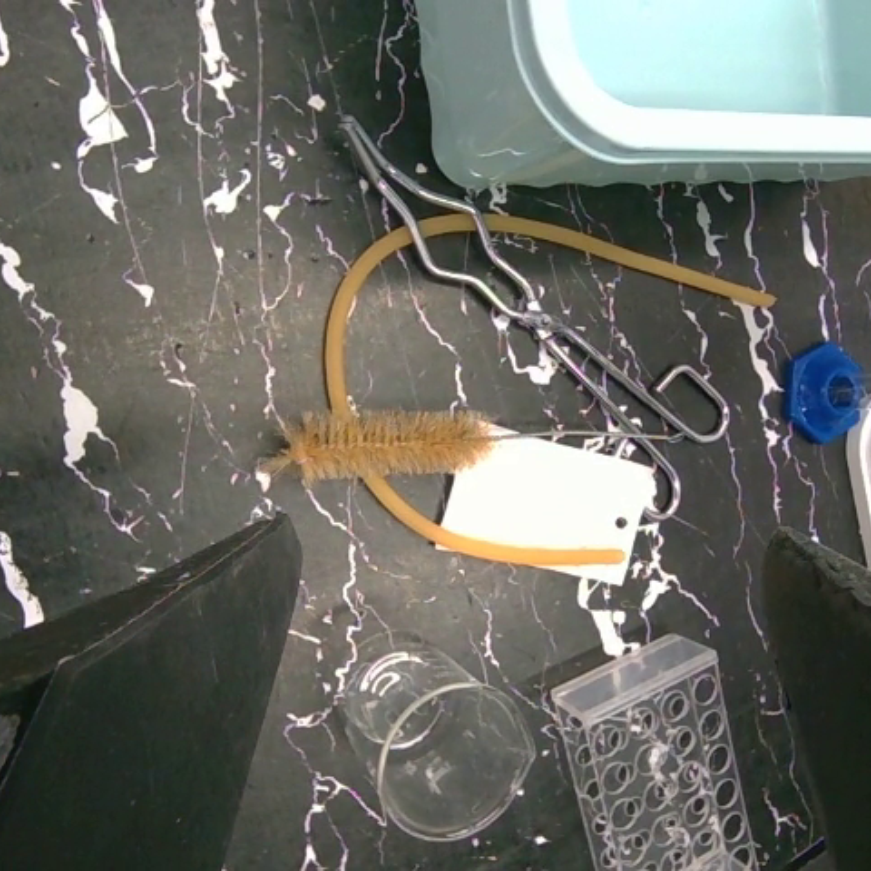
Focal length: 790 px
Question: Is the white tag @ (543, 508) at a distance of less than 9 cm from the tips of the gripper fingers? (Y/N)
Answer: N

Question: Looking at this frame, should the TCP go left to align with the tan hose @ (336, 331)? (Y/N)
Answer: Y

Question: In this wrist-cam shot, is the well plate @ (652, 753) right of the fingers? (Y/N)
Answer: Y

Question: If we only count the gripper's forward direction, how far is the tan hose @ (336, 331) from the fingertips? (in cm) Round it.
Answer: About 16 cm

Question: what's the forward distance to the well plate @ (652, 753) from the fingertips along the gripper's axis
(in cm) Round it.
Answer: About 5 cm

